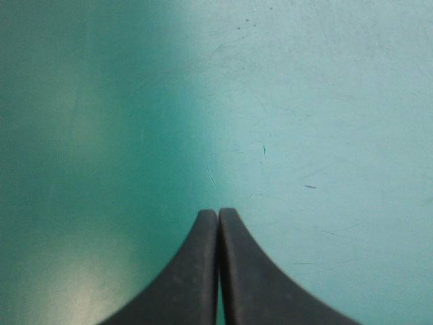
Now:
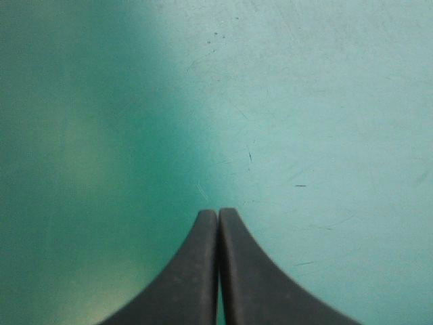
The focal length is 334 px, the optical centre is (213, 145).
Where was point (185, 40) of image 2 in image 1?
[214, 21]
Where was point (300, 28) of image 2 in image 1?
[333, 29]
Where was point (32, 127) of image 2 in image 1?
[45, 84]
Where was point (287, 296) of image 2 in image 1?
on the gripper
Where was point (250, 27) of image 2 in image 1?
[283, 20]
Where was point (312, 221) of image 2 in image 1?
[318, 223]
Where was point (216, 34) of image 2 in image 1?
[247, 20]
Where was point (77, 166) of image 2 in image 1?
[87, 131]
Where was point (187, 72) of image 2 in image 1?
[212, 54]
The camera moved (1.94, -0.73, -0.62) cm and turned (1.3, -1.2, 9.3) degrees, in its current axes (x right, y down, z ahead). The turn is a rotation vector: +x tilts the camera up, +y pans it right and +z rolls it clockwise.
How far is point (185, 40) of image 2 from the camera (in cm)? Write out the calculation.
Same point in image 1: (214, 21)
Lens distortion: small
Without the rotation = (214, 21) rotated by (-1.3, 1.2, -9.3) degrees = (202, 30)
Shift in x = 202 - 185 = 17 px
Pixels from centre = 202 - 213 = -11 px
Depth = (focal length * move right - pixels from centre * move ahead) / shift = (334 * 1.94 - (-11) * (-0.62)) / 17 = (647.96 - 6.82) / 17 = 641.14 / 17 = 37.7 cm
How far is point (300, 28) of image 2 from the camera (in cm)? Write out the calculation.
Same point in image 1: (333, 29)
Lens distortion: small
Without the rotation = (333, 29) rotated by (-1.3, 1.2, -9.3) degrees = (320, 18)
Shift in x = 320 - 300 = 20 px
Pixels from centre = 320 - 213 = 107 px
Depth = (focal length * move right - pixels from centre * move ahead) / shift = (334 * 1.94 - 107 * (-0.62)) / 20 = (647.96 - (-66.34)) / 20 = 714.3 / 20 = 35.7 cm
